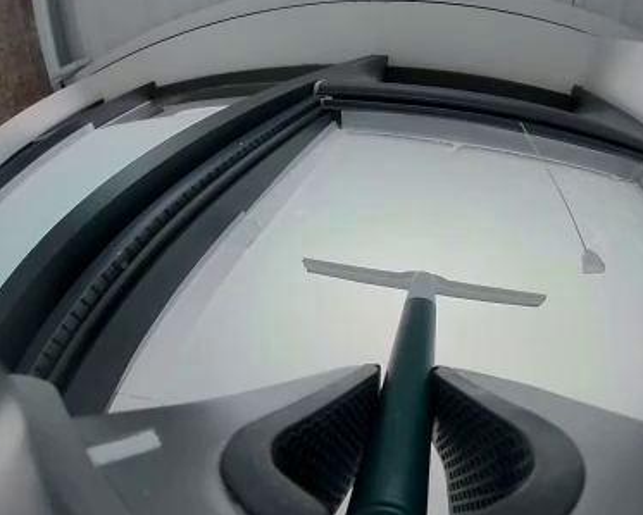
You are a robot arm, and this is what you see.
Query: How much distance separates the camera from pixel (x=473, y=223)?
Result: Approximately 0.303 meters
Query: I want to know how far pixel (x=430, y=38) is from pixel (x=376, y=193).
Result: Approximately 1.016 meters
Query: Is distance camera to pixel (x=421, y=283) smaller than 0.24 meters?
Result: Yep
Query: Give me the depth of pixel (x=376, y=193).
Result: Approximately 0.380 meters
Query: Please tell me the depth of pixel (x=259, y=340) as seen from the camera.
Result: Approximately 0.247 meters
